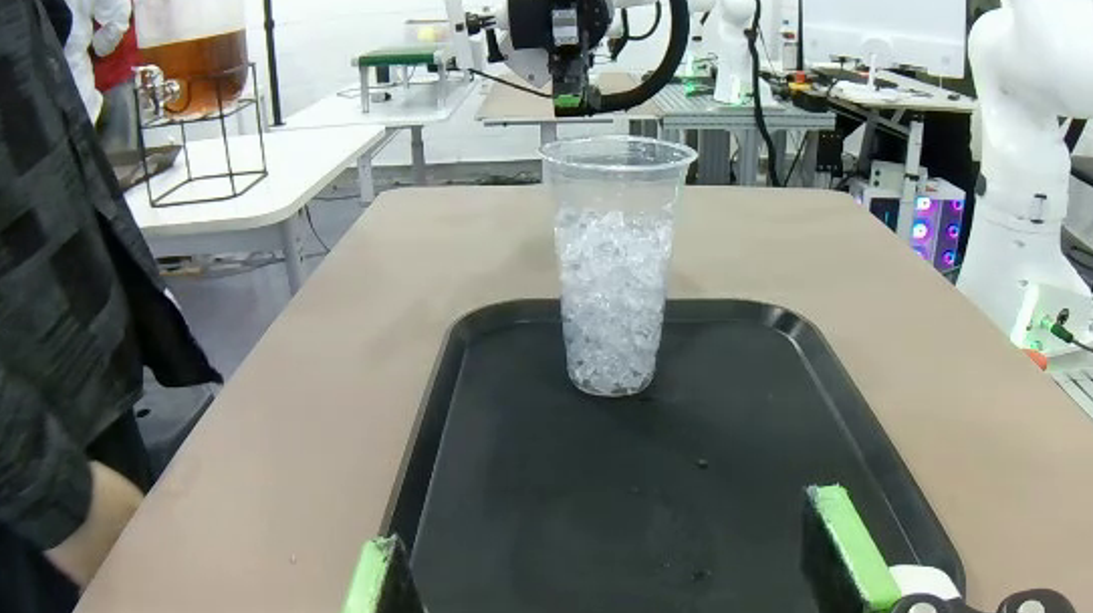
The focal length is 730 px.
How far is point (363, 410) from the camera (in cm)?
44.1
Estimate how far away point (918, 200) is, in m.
2.567
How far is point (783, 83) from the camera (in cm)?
247.6
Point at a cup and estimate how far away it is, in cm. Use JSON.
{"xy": [614, 295], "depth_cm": 41.8}
